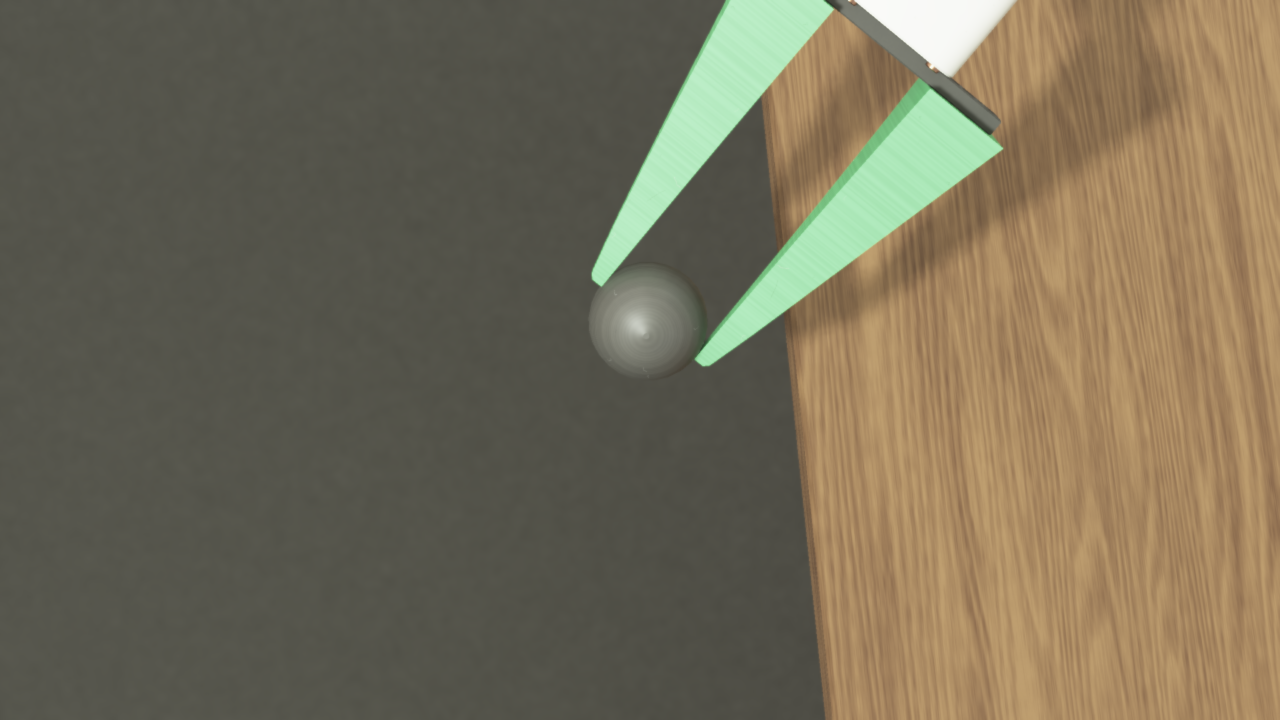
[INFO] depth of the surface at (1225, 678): 0.82 m
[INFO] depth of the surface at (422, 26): 1.52 m
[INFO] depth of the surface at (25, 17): 1.52 m
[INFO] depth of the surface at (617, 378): 1.47 m
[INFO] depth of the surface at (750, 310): 0.69 m
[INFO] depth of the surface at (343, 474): 1.45 m
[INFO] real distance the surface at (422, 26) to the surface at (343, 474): 0.33 m
